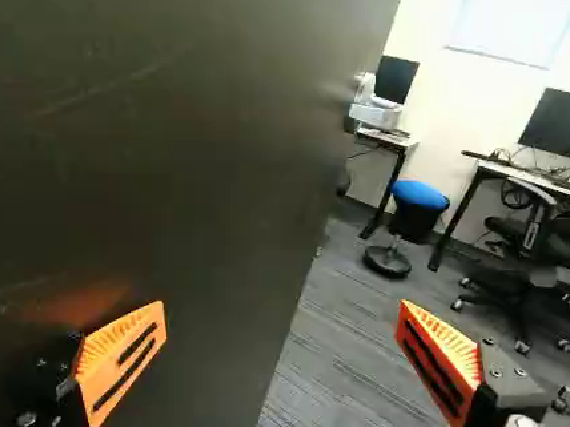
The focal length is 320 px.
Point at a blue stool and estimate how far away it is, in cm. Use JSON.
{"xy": [422, 204], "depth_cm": 177.7}
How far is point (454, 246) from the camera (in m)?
2.715
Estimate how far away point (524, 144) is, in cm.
210.4
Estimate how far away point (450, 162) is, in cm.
254.0
